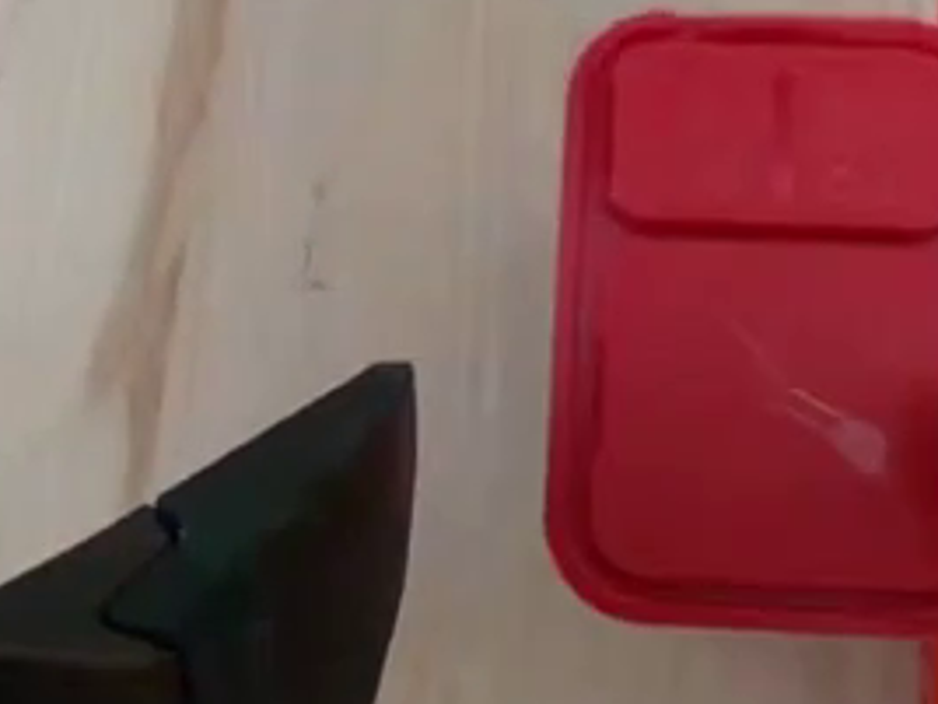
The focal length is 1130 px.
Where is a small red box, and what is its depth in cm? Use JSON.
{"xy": [778, 264], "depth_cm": 11.6}
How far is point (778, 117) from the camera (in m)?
0.119
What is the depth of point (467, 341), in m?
0.199
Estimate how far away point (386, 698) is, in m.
0.185
